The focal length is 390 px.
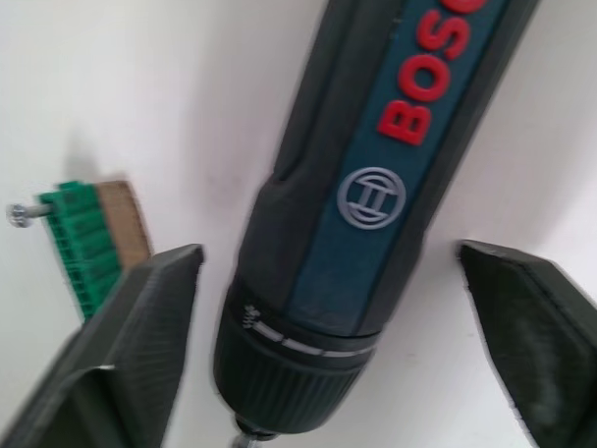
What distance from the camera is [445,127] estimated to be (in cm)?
6.9

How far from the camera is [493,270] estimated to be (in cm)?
8.3

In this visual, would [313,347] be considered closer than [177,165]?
Yes

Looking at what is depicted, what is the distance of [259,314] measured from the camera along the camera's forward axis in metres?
0.08

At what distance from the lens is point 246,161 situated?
107mm

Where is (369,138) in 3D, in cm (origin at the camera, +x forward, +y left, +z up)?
(6.9, -1.3, 1.5)

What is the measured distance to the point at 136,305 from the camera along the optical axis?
0.07 m

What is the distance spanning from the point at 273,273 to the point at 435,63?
0.05 metres

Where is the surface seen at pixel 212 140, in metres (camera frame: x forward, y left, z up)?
(0.109, 0.024, 0.024)

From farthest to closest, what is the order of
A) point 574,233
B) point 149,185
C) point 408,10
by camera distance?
point 149,185
point 574,233
point 408,10

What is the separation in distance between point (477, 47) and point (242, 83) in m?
0.06

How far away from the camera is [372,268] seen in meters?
0.08

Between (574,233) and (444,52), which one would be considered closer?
(444,52)

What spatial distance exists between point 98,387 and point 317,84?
0.204ft

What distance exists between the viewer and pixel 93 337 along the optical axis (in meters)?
0.06

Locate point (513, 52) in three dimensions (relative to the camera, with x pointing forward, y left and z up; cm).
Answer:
(7.0, -4.0, 3.2)

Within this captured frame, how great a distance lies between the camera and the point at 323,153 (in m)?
0.07

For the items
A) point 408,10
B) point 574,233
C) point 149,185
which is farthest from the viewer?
point 149,185

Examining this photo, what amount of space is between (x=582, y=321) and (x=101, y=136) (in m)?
0.13

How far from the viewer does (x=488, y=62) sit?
0.217 ft

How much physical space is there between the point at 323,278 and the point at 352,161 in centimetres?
2.4

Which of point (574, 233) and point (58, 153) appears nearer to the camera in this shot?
point (574, 233)
